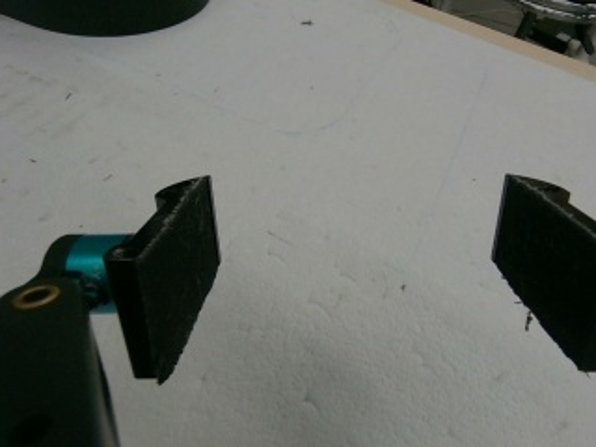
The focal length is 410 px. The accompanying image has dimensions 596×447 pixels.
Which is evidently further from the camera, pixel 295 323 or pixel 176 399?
pixel 295 323

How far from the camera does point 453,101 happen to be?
26.5 centimetres

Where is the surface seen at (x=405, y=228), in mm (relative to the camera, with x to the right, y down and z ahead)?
(52, 2, 195)

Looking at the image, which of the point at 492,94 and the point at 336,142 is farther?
the point at 492,94

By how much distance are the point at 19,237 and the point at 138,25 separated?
0.562ft

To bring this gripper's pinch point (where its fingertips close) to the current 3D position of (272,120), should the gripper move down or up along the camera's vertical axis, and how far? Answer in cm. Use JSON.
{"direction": "up", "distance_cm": 6.6}

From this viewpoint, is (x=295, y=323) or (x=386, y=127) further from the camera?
(x=386, y=127)

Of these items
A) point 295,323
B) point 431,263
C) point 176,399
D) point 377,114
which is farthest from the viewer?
point 377,114

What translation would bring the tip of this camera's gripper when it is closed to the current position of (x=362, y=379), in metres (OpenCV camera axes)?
(0.008, 0.051, 0.037)

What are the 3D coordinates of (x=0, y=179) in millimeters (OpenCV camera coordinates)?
(-136, -20, 194)

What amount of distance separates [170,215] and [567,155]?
9.80 inches

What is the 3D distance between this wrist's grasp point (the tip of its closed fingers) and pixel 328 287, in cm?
6.4

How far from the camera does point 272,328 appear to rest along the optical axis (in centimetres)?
15.9

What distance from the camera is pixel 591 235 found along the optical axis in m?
0.075

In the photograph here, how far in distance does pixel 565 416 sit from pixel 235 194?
0.544 ft

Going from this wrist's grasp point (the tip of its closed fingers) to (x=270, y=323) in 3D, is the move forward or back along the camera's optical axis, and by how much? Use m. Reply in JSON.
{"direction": "forward", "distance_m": 0.049}

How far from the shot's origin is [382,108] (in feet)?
0.827

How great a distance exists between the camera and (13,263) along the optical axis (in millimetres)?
168

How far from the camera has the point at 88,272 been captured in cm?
8.1

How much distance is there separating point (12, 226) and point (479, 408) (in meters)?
0.203

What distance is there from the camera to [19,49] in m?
0.257

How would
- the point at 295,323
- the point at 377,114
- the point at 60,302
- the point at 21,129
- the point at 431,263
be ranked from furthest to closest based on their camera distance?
1. the point at 377,114
2. the point at 21,129
3. the point at 431,263
4. the point at 295,323
5. the point at 60,302

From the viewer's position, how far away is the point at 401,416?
0.466ft

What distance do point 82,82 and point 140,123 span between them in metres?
0.052

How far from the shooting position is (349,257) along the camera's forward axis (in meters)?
0.182

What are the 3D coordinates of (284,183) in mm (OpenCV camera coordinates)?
(-7, -20, 206)

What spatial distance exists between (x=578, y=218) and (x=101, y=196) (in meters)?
0.186
